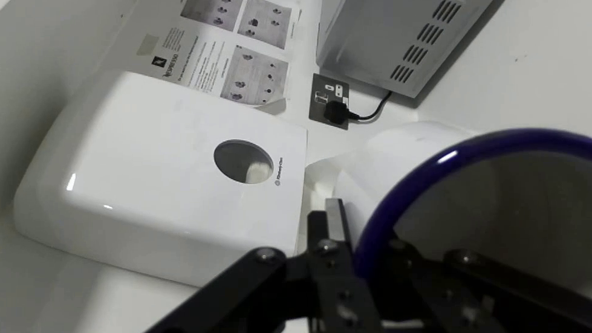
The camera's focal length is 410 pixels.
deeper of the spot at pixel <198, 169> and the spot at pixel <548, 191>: the spot at pixel <198, 169>
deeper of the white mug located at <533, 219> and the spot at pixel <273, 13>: the spot at pixel <273, 13>
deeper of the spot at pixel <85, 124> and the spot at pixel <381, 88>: the spot at pixel <381, 88>
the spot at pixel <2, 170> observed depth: 479 mm
